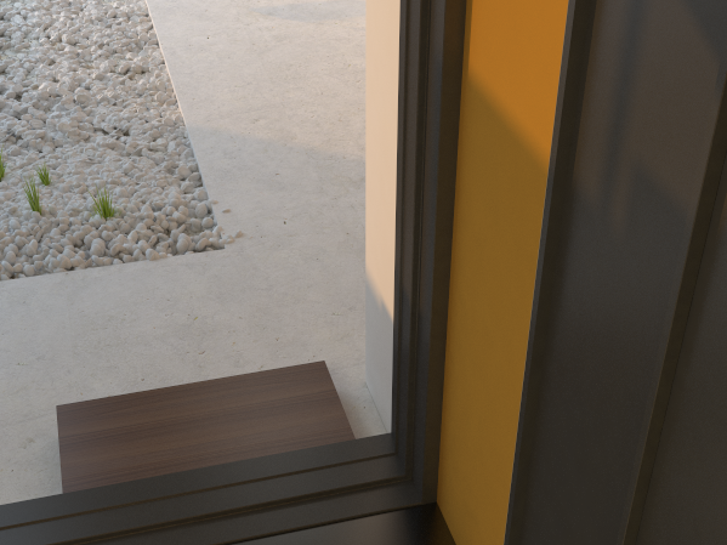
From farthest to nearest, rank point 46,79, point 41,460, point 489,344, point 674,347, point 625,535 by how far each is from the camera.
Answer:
point 46,79 → point 41,460 → point 489,344 → point 625,535 → point 674,347

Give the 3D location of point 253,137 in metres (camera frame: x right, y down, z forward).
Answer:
(-0.42, -0.51, 4.18)

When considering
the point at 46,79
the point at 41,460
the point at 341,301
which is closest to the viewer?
the point at 41,460

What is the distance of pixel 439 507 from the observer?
2.37 metres

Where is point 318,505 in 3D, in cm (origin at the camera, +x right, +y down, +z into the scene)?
(-10, 52, 237)

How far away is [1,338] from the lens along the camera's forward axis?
123 inches

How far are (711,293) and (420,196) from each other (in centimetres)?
90

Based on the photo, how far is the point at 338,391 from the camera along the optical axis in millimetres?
2913

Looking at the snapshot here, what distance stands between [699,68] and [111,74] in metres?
3.91

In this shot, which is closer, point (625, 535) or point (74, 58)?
point (625, 535)

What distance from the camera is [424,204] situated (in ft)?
6.63

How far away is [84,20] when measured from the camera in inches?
206

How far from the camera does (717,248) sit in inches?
45.8

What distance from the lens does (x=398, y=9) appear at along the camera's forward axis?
213 centimetres

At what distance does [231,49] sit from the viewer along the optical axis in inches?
193

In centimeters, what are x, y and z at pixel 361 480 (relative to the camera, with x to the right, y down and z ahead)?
(-1, 47, 242)

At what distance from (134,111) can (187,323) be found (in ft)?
5.04

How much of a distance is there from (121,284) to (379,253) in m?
1.11

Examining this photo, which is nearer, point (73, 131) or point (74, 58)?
point (73, 131)

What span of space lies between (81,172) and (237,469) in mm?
1858

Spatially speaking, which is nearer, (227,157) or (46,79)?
(227,157)

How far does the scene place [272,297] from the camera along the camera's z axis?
3.28 metres

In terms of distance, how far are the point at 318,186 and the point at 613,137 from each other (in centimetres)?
254
